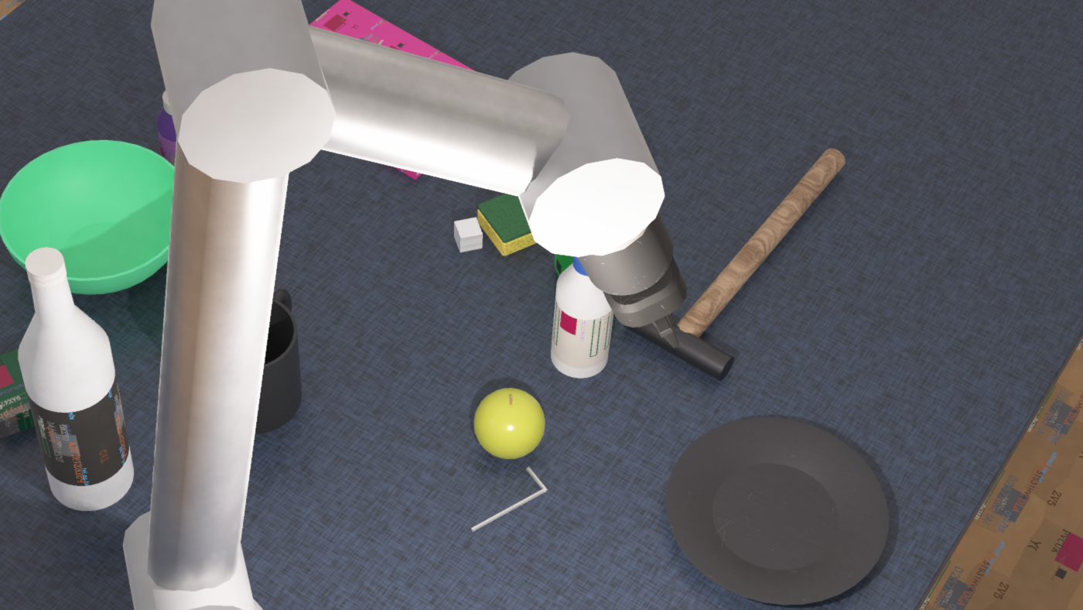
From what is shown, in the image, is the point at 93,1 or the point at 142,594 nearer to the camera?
the point at 142,594

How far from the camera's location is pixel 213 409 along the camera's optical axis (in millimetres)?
1370

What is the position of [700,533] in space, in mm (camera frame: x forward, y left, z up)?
(1789, -144, -206)

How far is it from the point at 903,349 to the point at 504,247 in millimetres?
408

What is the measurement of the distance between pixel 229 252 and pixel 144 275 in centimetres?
67.3

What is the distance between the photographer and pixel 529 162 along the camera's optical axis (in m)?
1.269

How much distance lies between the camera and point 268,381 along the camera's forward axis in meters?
1.791

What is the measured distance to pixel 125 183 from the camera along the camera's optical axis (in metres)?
2.001

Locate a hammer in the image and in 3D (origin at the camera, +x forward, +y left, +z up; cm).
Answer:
[742,272], at (197.2, -20.0, 3.2)

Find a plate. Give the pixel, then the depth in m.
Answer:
(777,511), 1.816 m

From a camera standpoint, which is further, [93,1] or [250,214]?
[93,1]

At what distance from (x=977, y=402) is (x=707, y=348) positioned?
0.875 ft

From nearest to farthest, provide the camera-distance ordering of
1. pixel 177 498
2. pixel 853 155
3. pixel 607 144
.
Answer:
pixel 607 144
pixel 177 498
pixel 853 155

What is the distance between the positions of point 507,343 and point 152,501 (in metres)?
0.517

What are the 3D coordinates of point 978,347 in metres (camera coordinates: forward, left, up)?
(1.956, -0.432, -0.042)

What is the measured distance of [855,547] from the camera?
5.863ft

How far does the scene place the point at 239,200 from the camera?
1218 mm

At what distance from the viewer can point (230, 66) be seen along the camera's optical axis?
1.120 m

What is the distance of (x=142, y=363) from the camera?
1.892m
